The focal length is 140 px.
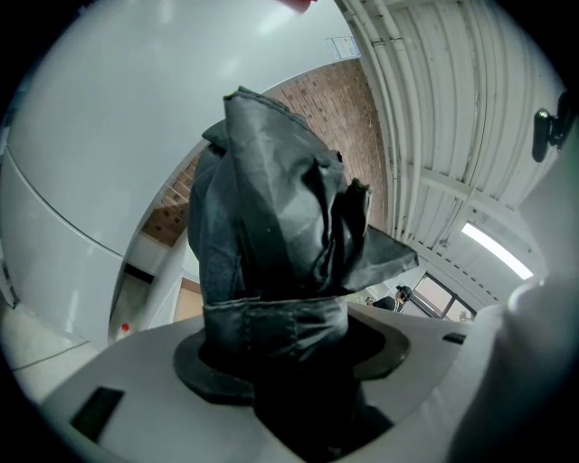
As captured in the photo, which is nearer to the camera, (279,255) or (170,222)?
(279,255)

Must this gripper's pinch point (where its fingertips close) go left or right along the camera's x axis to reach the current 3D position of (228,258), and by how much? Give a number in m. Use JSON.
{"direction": "left", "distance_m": 0.040}

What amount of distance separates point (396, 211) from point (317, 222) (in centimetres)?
267.3

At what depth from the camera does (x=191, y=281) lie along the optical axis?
41.1cm

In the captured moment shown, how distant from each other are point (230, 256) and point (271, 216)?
30mm

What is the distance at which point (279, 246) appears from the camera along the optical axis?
0.06 m

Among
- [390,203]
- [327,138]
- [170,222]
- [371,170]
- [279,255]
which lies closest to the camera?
[279,255]

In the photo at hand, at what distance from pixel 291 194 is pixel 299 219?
0.01 meters

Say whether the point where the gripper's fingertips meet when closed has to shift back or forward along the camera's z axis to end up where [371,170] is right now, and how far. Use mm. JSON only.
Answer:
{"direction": "forward", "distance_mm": 1297}

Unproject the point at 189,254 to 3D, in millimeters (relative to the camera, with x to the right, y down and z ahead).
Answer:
(-309, 65, 355)

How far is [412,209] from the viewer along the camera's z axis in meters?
1.65

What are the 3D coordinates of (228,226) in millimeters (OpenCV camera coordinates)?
(-32, -3, 66)

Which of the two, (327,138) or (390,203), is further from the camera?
(390,203)

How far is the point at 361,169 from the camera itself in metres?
1.31

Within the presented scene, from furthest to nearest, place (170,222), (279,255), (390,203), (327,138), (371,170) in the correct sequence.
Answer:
(390,203), (371,170), (327,138), (170,222), (279,255)

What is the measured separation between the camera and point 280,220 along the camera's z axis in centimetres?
6.2

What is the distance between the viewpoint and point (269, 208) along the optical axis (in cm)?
6.1

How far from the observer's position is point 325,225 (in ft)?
0.23

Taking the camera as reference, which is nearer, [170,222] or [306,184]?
[306,184]

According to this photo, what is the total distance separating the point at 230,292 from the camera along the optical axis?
0.213 feet

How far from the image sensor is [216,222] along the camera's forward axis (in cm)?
6.6

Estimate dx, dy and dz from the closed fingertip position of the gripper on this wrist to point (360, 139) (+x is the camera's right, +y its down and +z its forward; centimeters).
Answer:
(67.1, -97.7, 99.8)

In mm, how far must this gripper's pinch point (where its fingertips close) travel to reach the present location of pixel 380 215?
2505

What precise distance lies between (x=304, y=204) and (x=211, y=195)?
50 mm

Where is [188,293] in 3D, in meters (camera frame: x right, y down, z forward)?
(-0.436, 0.256, 0.470)

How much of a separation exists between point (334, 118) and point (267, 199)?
127.7 cm
